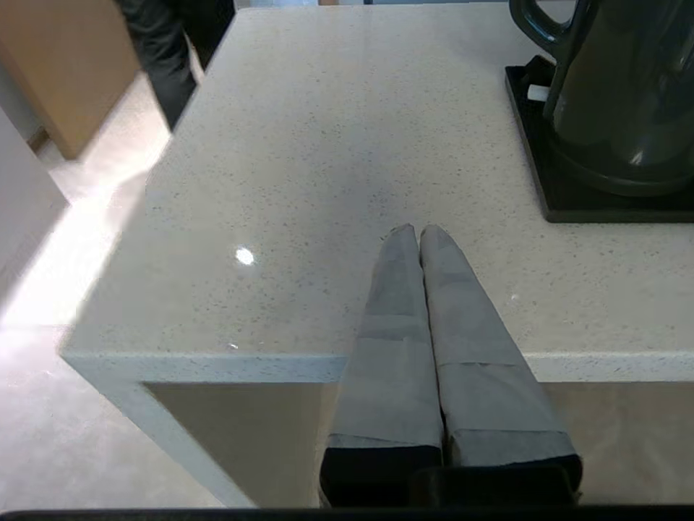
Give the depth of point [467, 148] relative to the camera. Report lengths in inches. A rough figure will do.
18 inches

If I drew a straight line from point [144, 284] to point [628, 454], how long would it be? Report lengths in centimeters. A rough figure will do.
116 centimeters

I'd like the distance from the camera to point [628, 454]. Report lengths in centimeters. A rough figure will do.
106 centimeters

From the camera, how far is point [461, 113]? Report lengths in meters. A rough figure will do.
0.49 meters

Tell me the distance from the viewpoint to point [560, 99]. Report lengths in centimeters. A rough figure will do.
39 centimeters

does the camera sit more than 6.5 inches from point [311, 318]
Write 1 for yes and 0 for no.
1

